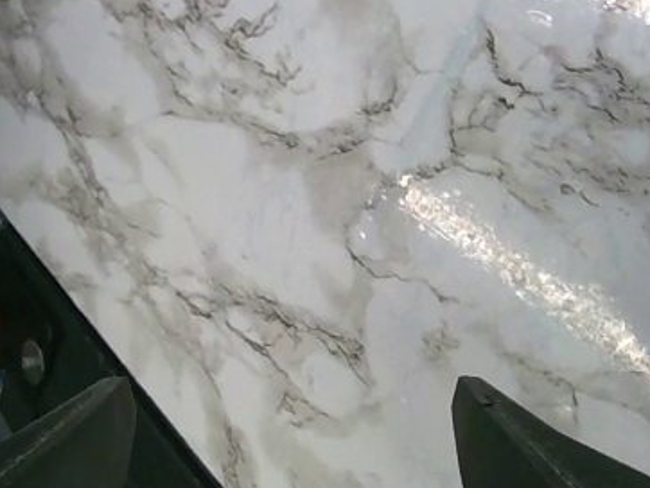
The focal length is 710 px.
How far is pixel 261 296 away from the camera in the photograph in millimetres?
328

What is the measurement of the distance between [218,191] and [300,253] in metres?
0.06

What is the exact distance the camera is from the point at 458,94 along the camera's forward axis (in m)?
0.26

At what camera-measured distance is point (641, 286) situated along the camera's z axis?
21.6 centimetres

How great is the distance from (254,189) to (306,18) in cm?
7.7

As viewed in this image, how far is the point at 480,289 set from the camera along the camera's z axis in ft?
0.83

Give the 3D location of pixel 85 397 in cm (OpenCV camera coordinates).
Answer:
(-4.5, 2.9, 13.0)

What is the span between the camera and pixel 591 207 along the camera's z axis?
0.23 m

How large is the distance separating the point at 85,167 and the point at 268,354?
0.18m

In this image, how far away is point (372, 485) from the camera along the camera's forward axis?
0.29 m

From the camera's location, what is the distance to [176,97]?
36.5 cm

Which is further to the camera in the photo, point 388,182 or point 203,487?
point 203,487

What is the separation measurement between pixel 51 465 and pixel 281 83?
0.784 ft

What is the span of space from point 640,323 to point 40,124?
38.7 cm

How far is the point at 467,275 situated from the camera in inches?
10.07

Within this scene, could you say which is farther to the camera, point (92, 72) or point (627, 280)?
point (92, 72)

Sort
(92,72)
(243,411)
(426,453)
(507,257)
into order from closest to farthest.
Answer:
(507,257) → (426,453) → (243,411) → (92,72)

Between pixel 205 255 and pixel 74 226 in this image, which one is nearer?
pixel 205 255

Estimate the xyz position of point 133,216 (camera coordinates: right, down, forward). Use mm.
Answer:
(-107, -15, 394)

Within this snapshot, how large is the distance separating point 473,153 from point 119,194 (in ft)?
0.74

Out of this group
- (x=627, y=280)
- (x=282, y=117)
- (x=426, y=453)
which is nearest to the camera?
(x=627, y=280)

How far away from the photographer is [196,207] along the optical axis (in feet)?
1.17

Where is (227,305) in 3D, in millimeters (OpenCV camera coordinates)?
(-48, 31, 344)
